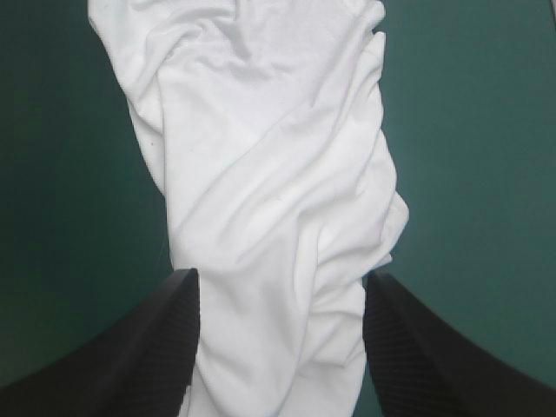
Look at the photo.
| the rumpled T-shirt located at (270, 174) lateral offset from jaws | 0.7 cm to the left |
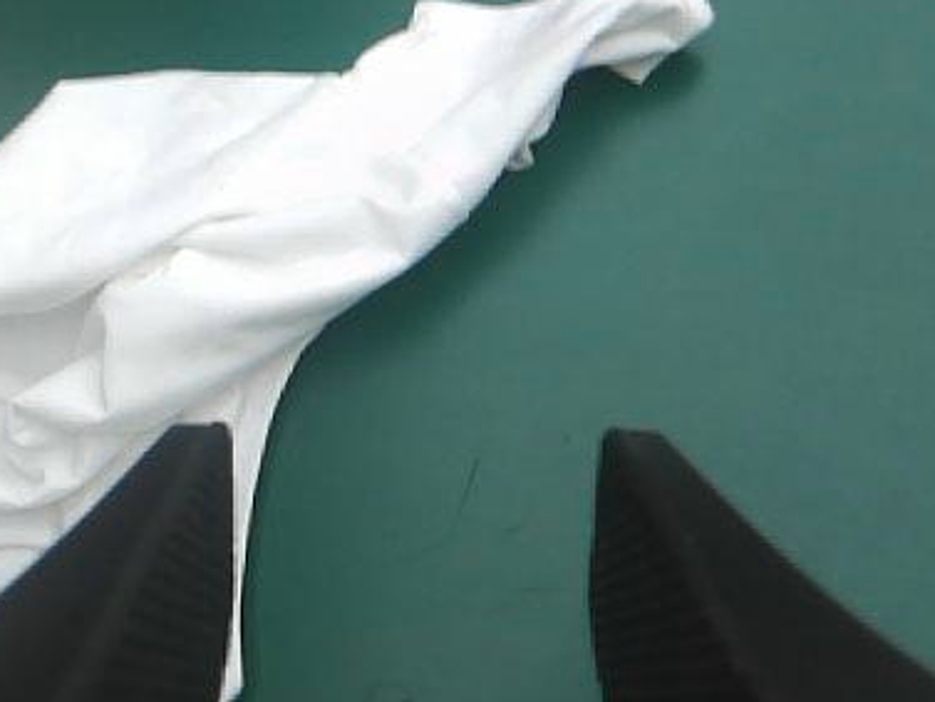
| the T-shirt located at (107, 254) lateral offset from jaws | 10.9 cm to the left |
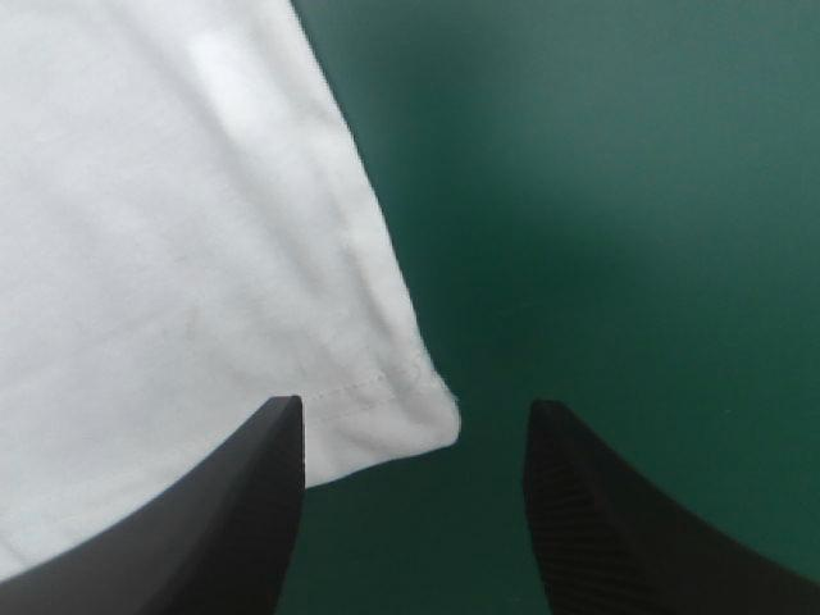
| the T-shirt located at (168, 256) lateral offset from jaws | 5.7 cm to the left |
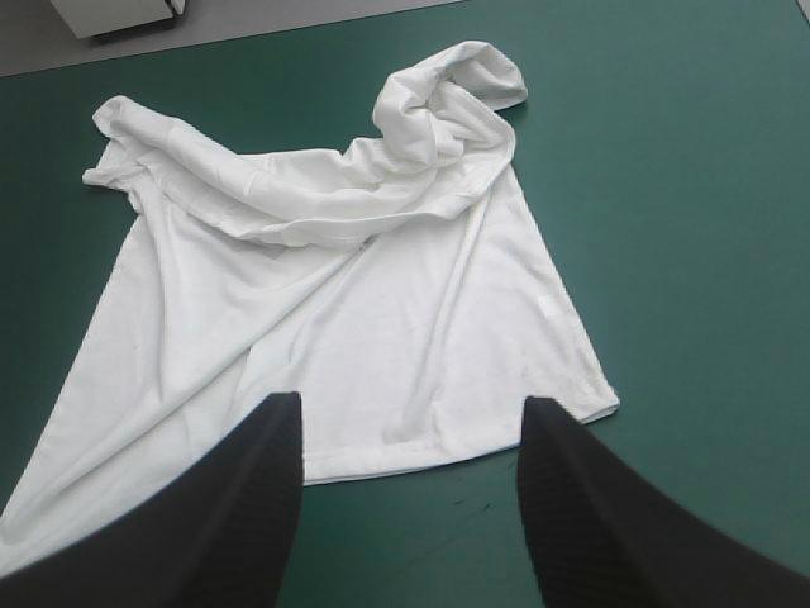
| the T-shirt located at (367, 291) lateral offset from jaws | 3.3 cm to the left |
